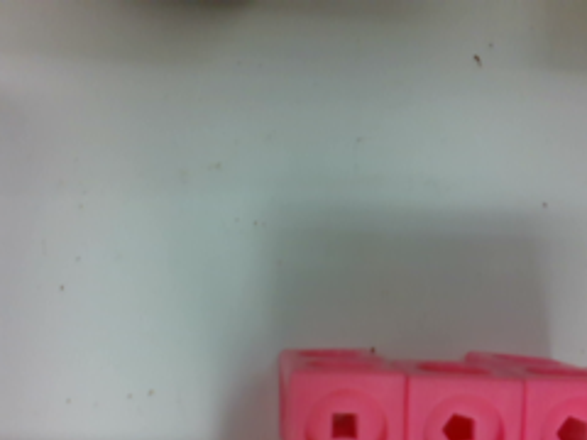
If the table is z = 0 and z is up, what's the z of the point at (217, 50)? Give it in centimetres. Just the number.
0.0
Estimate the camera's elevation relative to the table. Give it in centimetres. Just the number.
16.3
